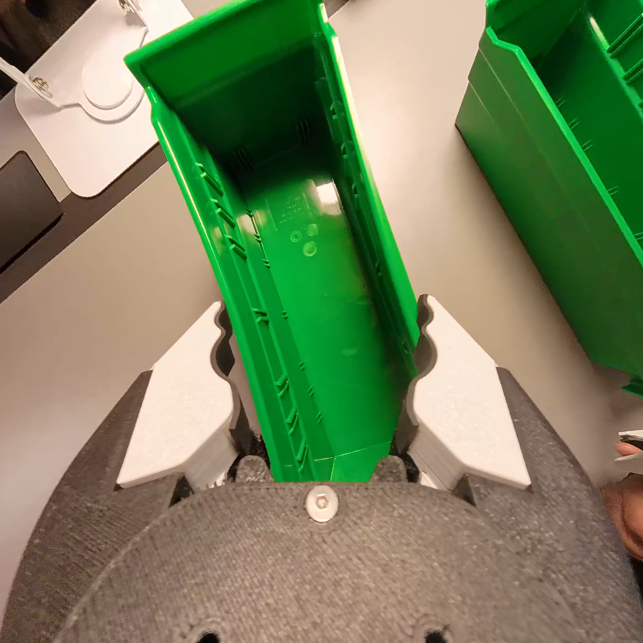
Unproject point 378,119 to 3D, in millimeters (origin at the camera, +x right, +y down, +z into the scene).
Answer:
(58, -204, 272)

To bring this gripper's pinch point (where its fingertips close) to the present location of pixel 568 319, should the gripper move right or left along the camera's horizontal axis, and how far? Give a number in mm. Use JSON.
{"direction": "right", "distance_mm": 232}

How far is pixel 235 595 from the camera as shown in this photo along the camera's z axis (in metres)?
0.040

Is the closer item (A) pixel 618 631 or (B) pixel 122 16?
(A) pixel 618 631

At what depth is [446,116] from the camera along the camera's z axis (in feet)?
0.865

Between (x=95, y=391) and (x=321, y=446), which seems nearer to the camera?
(x=321, y=446)

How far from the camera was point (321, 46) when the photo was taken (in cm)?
15.0

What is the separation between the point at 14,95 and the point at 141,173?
0.193 m

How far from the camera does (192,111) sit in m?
0.168

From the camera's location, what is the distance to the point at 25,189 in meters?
0.327

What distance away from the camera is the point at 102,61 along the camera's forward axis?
298 mm

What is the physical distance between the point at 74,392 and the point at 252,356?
334 mm

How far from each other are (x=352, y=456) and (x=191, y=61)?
0.914 feet

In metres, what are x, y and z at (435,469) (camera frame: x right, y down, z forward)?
(0.028, 0.036, 0.065)

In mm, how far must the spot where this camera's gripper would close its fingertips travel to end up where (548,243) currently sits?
210

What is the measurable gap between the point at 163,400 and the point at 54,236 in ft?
1.294

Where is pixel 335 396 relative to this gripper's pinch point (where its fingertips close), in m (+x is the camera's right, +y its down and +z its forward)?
(0.012, 0.079, 0.074)

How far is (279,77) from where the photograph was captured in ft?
0.554

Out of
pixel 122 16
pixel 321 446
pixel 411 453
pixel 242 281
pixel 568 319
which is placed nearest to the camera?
pixel 411 453

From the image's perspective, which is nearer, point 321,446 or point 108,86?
point 321,446

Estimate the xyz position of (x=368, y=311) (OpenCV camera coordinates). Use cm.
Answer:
(3.9, -0.8, 22.3)

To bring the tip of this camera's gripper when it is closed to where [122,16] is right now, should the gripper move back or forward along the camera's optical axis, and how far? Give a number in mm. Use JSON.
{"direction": "forward", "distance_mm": 143}

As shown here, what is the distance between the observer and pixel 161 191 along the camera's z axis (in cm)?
30.6

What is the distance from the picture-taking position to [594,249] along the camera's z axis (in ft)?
0.610

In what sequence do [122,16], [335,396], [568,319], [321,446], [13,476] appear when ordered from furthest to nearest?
[13,476] > [122,16] > [568,319] > [335,396] > [321,446]

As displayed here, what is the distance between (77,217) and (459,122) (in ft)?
1.411

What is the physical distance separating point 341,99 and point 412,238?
0.153 metres
